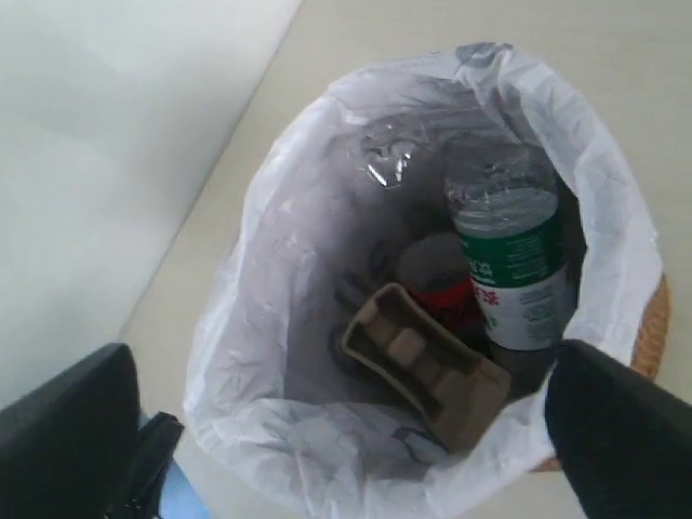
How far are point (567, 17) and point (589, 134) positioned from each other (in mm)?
381

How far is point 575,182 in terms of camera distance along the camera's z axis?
8.77 inches

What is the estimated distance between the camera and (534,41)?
551mm

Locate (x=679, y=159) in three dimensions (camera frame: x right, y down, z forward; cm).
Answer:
(27.0, -6.4, 43.5)

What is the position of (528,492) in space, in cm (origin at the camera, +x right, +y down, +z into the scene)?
(14.0, 19.4, 41.0)

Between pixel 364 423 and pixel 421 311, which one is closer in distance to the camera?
pixel 364 423

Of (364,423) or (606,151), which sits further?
(364,423)

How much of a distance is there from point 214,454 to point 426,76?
9.46 inches

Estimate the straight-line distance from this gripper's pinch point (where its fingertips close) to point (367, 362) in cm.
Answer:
26.2

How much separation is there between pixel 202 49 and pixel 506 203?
542 mm

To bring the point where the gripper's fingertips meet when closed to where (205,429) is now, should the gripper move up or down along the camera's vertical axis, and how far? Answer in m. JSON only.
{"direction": "down", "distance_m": 0.075}

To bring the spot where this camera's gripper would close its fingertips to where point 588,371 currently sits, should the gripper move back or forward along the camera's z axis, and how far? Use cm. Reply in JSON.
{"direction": "back", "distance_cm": 2.6}

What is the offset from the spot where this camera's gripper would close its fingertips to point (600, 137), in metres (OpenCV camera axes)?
(0.105, -0.073, 0.100)

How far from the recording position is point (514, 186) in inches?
12.51

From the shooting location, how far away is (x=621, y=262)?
198 millimetres

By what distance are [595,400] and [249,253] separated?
0.933 ft

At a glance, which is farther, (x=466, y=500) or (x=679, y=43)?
(x=679, y=43)

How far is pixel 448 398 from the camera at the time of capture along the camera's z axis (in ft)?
1.129

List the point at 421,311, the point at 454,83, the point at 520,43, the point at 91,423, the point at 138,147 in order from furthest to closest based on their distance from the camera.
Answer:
1. the point at 138,147
2. the point at 520,43
3. the point at 421,311
4. the point at 454,83
5. the point at 91,423

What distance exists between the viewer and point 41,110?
604 mm

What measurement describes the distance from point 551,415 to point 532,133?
0.225 m

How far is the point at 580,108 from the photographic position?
9.10 inches

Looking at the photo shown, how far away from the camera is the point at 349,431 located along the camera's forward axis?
0.312 meters

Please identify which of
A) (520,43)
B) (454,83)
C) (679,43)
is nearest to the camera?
(454,83)

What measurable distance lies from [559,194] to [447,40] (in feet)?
1.224

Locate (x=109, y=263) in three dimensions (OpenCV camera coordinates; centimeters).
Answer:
(-31.3, 3.3, 71.6)

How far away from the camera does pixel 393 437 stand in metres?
0.316
